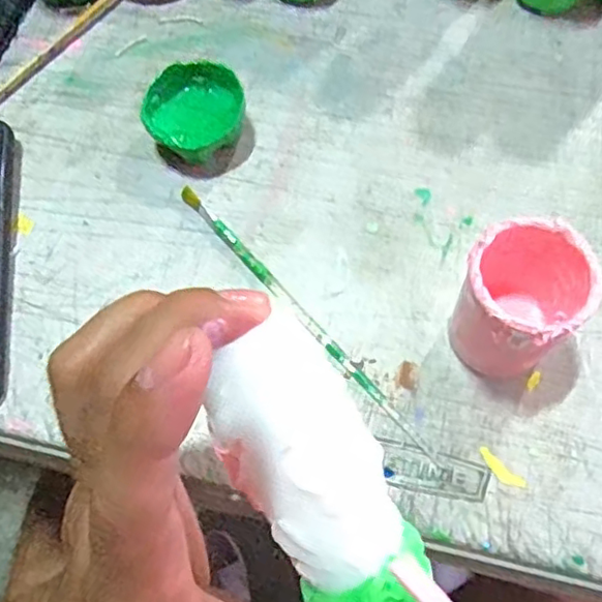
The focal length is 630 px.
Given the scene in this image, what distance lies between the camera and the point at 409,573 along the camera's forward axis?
0.18m

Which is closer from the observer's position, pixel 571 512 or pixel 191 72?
pixel 571 512

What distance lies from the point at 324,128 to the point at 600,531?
0.24 metres

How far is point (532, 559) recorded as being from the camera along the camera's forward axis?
0.26 metres

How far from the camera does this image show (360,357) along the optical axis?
30.0 centimetres

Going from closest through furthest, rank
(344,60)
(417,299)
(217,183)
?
(417,299)
(217,183)
(344,60)

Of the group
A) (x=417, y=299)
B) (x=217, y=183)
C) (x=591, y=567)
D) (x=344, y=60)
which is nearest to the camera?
(x=591, y=567)

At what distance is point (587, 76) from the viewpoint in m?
0.37

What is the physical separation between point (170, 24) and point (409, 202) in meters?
0.20

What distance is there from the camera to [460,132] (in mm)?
358

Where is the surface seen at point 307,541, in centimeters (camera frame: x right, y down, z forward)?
(0.2, 7.2, 19.0)

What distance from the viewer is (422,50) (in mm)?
387

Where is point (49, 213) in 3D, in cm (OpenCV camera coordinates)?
(-13.6, -4.7, 34.1)

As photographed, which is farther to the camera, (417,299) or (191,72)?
(191,72)

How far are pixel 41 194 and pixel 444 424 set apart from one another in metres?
0.24

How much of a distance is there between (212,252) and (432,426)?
0.14m

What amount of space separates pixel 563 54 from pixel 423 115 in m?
0.10

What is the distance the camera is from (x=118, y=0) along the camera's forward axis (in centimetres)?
41.0

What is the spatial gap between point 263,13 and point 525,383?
0.28 m

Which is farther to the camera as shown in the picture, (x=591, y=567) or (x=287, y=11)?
(x=287, y=11)

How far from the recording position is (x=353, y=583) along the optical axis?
0.19 m

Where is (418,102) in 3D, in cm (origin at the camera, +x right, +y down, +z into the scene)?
(6.8, -11.5, 36.7)

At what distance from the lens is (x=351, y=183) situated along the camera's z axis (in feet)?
1.13
